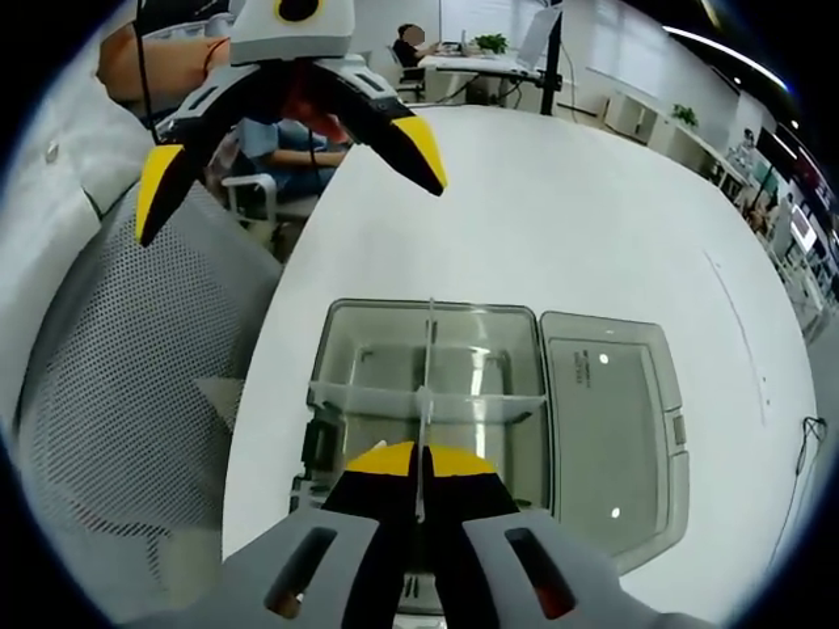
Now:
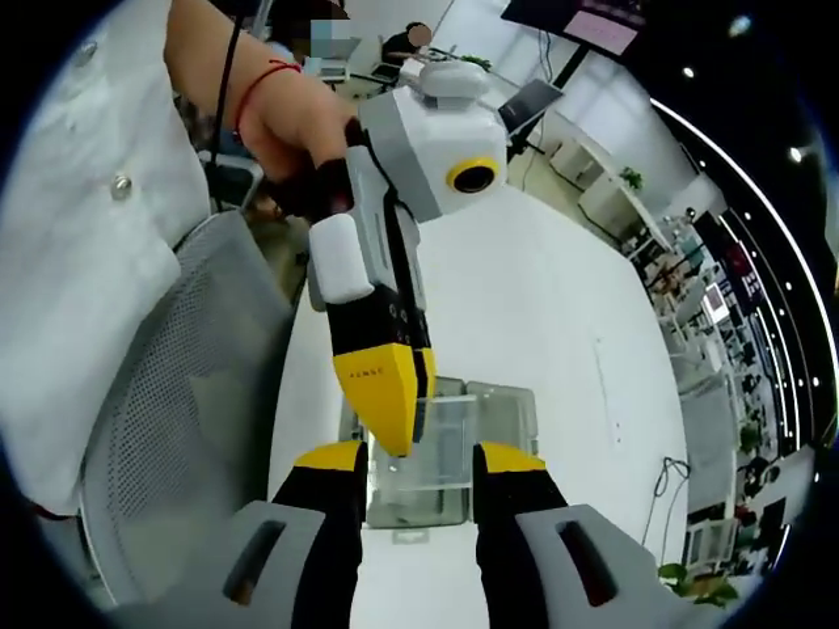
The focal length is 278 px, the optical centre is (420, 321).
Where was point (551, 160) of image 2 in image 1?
[605, 120]
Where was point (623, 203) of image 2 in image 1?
[687, 143]
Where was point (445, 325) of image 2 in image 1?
[500, 252]
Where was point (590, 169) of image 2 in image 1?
[644, 119]
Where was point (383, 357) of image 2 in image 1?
moved
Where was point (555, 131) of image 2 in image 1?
[596, 88]
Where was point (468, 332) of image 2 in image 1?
[540, 257]
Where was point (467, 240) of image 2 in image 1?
[517, 162]
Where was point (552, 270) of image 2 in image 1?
[637, 187]
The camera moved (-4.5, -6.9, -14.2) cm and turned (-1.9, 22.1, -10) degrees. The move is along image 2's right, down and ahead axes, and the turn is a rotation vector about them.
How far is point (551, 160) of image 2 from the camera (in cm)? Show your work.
Match in image 1: (605, 120)
Lens distortion: too large to triangulate
Estimated depth ≈ 377.7 cm
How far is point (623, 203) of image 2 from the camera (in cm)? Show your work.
Match in image 1: (687, 143)
Lens distortion: too large to triangulate
Estimated depth ≈ 275.7 cm
